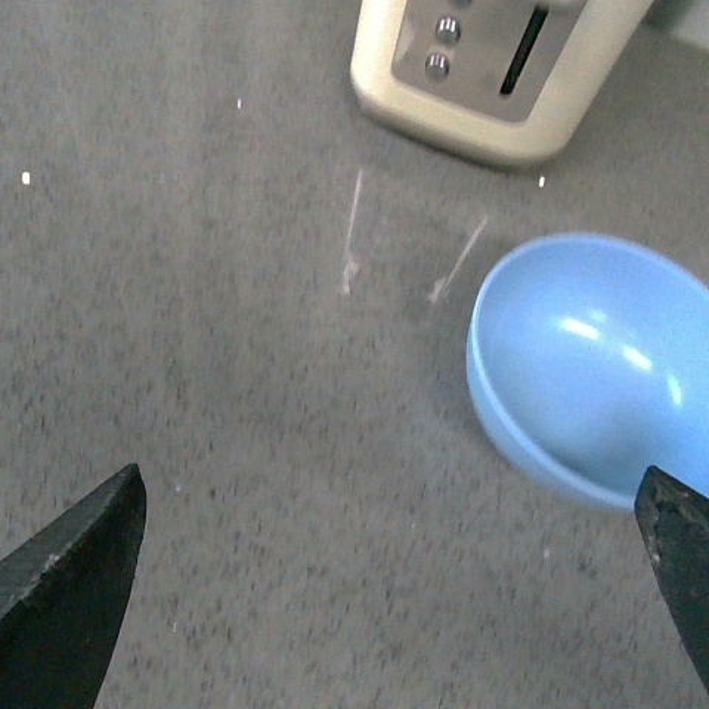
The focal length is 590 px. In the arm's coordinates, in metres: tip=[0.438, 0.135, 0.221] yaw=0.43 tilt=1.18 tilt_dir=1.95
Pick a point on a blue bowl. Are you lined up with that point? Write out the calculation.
Blue bowl: at (612, 370)
Going straight down, the gripper lands at: (300, 665)
Offset right in the picture ≈ 0.156 m
Offset up in the picture ≈ 0.140 m
Picture right, in the arm's axes = (cos(yaw), sin(yaw)) = (cos(0.43), sin(0.43)) = (0.909, 0.417)
Picture up, in the arm's axes = (-sin(yaw), cos(yaw)) = (-0.417, 0.909)
Move = offset right × picture right + offset up × picture up = 0.156 × (0.909, 0.417) + 0.140 × (-0.417, 0.909) = (0.083, 0.192) m
Goal = tip + move = (0.438, 0.135) + (0.083, 0.192) = (0.521, 0.327) m
Length of the move = √(0.083² + 0.192²) = 0.209 m
Lined up (within 0.02 m)? 0.209 ≥ 0.02, so no
